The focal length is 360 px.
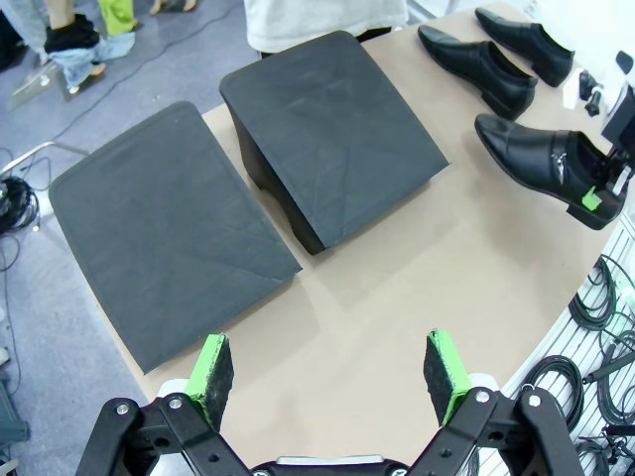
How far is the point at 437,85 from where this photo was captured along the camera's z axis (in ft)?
1.940

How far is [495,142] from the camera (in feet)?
1.538

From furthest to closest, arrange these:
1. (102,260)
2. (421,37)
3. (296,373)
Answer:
1. (421,37)
2. (296,373)
3. (102,260)

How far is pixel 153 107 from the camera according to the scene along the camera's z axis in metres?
1.470

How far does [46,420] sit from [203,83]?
1.667m

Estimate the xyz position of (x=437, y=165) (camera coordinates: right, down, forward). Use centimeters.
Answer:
(15.5, -12.0, 46.0)

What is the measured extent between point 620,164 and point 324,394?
454mm

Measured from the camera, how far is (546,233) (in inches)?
19.96

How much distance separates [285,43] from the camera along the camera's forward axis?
58.9cm

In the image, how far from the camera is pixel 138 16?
173.2cm

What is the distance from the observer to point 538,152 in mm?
418

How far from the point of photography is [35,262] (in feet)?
3.862

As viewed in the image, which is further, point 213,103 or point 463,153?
point 213,103

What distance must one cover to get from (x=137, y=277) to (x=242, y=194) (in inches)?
5.80

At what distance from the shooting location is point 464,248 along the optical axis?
483 mm

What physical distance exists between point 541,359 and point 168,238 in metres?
0.663

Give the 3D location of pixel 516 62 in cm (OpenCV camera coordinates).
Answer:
(44.4, -43.9, 65.6)

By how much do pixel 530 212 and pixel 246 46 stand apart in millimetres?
1733

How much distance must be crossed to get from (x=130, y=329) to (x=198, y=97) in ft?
4.857

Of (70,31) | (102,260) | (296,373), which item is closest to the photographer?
(102,260)

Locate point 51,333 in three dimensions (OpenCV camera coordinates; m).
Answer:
(-1.075, 0.317, 1.093)

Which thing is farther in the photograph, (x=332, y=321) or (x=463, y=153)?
(x=463, y=153)

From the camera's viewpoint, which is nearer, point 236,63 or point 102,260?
point 102,260
